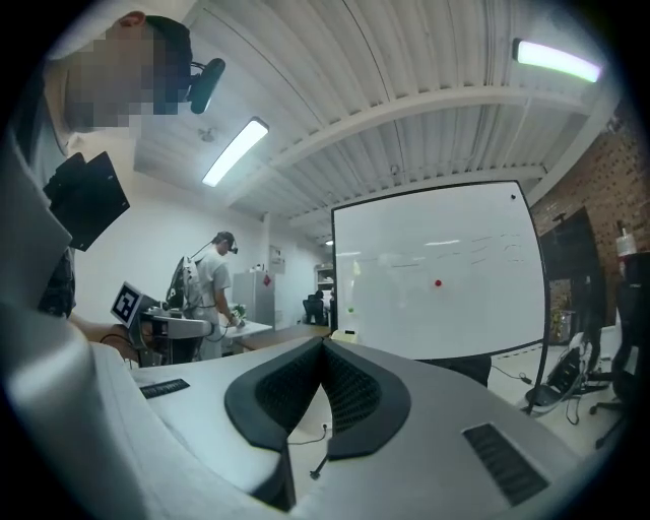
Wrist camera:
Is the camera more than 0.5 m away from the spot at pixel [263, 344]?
Yes.
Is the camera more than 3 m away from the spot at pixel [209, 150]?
No.
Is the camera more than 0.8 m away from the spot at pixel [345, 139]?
Yes.
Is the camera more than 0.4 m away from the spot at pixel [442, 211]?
Yes.
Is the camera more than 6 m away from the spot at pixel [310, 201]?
No.
